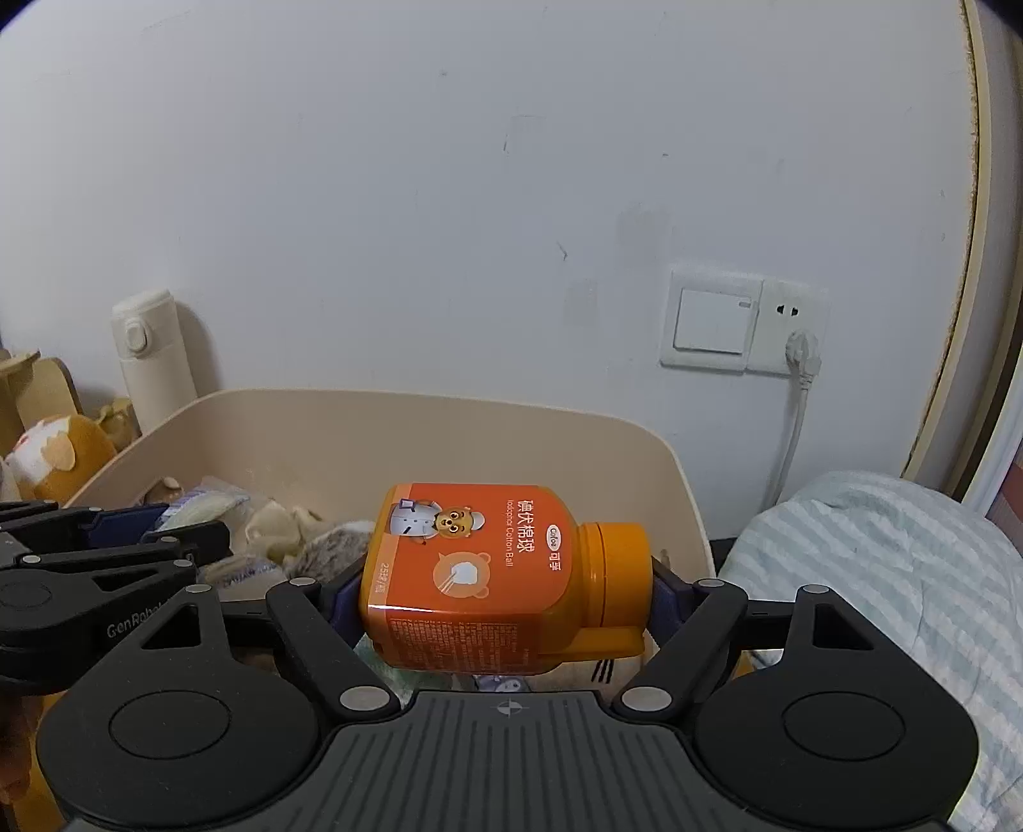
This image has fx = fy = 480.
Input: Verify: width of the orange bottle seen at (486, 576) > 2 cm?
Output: yes
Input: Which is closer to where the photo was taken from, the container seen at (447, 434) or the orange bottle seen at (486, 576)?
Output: the orange bottle
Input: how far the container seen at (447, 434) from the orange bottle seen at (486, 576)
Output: 6.7 in
